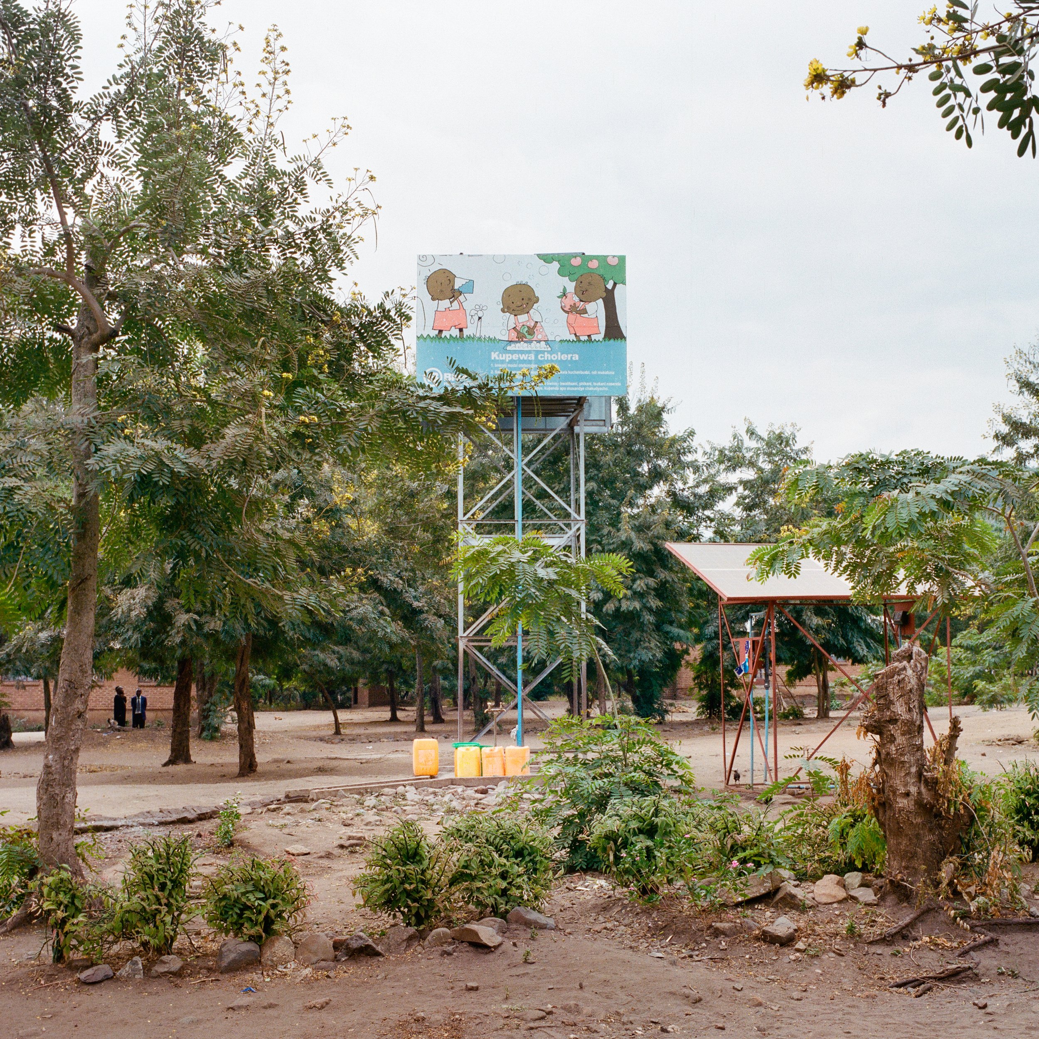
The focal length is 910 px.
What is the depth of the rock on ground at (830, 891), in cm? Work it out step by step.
Edge pixels: (812, 894), (848, 894)
True size ≈ 24.0 cm
Apparent size = 848 - 812 = 36 px
Distance = focal length × true size / apparent size = 910 × 24.0 / 36 = 606.7 cm
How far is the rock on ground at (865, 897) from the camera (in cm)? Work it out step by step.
Edge pixels: (848, 894), (877, 896)
True size ≈ 19.2 cm
Apparent size = √((877 - 848)² + (896 - 894)²) = 29 px
Distance = focal length × true size / apparent size = 910 × 19.2 / 29 = 602.5 cm
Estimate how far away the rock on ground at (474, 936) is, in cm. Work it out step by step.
Edge pixels: (452, 930), (502, 942)
True size ≈ 29.3 cm
Apparent size = √((502 - 452)² + (942 - 930)²) = 51 px
Distance = focal length × true size / apparent size = 910 × 29.3 / 51 = 522.8 cm
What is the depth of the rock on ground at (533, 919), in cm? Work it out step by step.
Edge pixels: (507, 915), (555, 923)
True size ≈ 30.0 cm
Apparent size = √((555 - 507)² + (923 - 915)²) = 49 px
Distance = focal length × true size / apparent size = 910 × 30.0 / 49 = 557.1 cm
